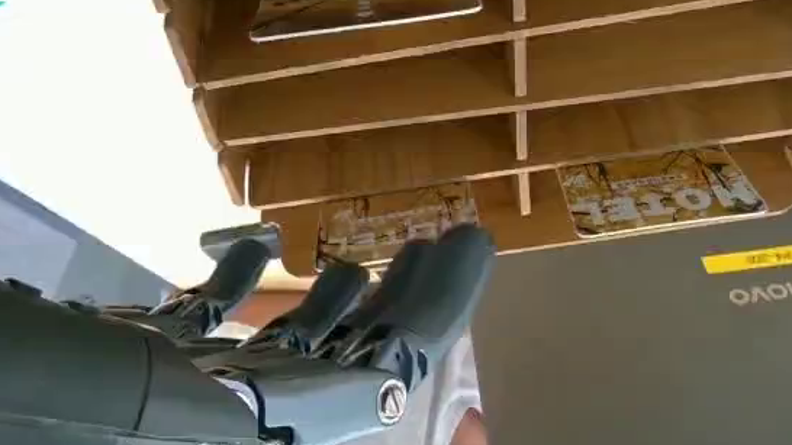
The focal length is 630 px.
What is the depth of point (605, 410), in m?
0.332
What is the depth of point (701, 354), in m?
0.338
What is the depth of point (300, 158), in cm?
23.7
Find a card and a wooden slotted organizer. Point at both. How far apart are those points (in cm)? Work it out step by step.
Card: at (643, 192), depth ~ 19.7 cm
Wooden slotted organizer: at (353, 110), depth ~ 20.9 cm
Difference across the image ~ 9.5 cm
Depth difference = 20.9 - 19.7 = 1.2 cm
Distance = sqrt(difference across the image**2 + depth difference**2) = sqrt(9.5**2 + 1.2**2) = 9.6 cm
